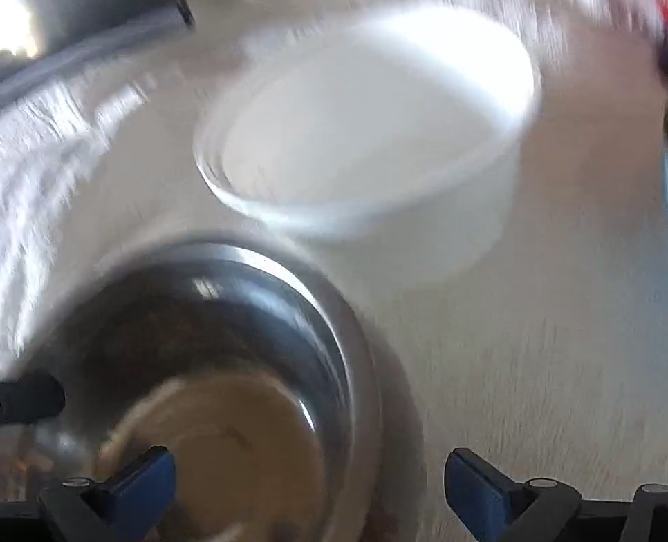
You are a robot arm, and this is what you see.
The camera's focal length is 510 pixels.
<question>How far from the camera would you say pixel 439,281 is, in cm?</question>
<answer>Approx. 22.9 cm.</answer>
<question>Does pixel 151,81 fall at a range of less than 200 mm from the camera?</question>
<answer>No.</answer>
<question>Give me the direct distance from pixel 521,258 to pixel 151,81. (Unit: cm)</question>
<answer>Approx. 26.9 cm.</answer>
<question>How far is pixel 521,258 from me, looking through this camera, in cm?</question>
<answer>Approx. 22.5 cm.</answer>
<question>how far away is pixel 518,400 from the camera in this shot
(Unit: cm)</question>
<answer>Approx. 18.4 cm.</answer>
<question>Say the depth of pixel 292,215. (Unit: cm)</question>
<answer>Approx. 15.7 cm.</answer>
